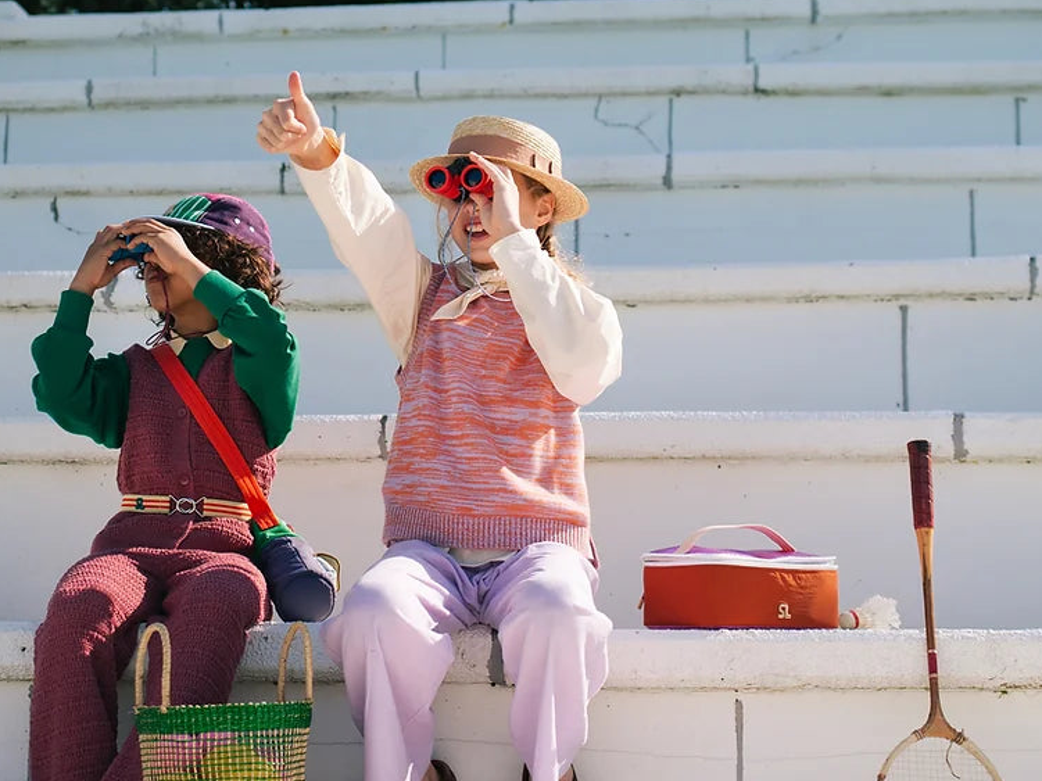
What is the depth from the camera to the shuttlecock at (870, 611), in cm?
282.0
